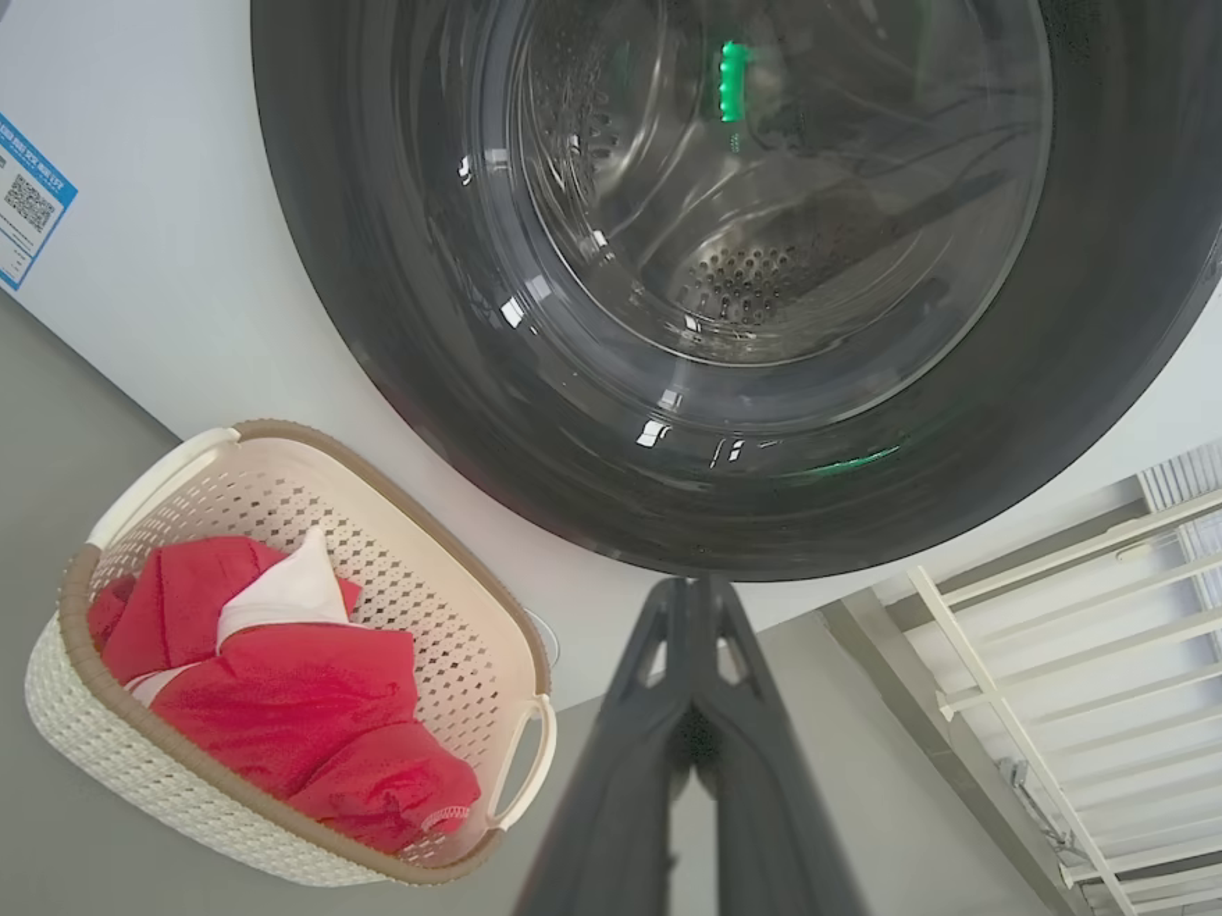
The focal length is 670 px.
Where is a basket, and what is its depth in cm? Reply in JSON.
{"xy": [260, 477], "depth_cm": 44.8}
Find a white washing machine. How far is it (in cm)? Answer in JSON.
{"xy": [754, 287], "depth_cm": 43.2}
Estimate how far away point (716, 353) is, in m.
0.45
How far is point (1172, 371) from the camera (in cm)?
40.0
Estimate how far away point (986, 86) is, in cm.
33.4
